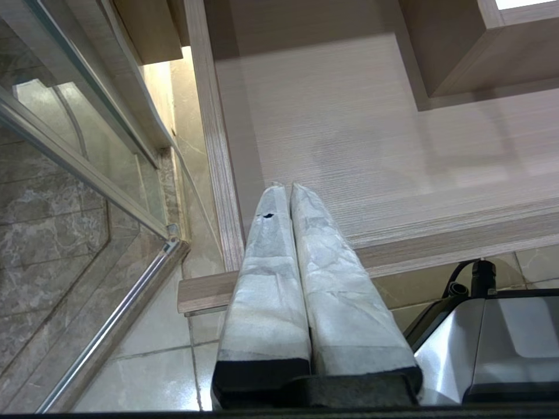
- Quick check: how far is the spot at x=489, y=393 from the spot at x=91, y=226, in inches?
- The real-world distance between the spot at x=489, y=393 and the spot at x=91, y=226 is approximately 21 inches.
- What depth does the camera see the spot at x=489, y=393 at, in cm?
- The camera is separated from the spot at x=489, y=393 by 35 centimeters.
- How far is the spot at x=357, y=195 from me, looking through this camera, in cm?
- The range from the camera to the spot at x=357, y=195 is 40 centimeters.
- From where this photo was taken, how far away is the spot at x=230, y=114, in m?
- The spot at x=230, y=114 lies at roughly 0.39 meters from the camera.
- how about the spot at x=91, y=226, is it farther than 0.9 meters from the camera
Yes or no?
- No.
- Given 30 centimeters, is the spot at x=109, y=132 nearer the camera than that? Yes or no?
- No.
